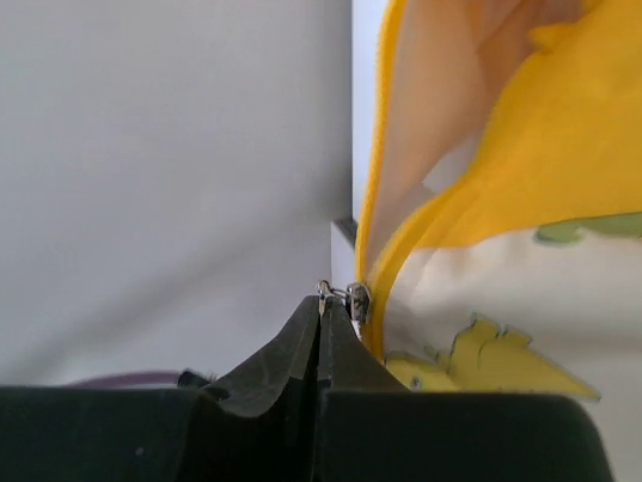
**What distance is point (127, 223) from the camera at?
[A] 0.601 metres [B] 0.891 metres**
A

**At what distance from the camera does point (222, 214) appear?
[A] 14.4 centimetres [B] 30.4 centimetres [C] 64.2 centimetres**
C

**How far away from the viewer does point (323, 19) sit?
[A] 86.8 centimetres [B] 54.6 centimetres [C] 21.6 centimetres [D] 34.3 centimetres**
B

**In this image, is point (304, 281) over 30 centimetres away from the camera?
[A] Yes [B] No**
A

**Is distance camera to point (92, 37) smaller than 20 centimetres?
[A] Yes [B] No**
B

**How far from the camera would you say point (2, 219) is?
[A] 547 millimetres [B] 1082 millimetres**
A

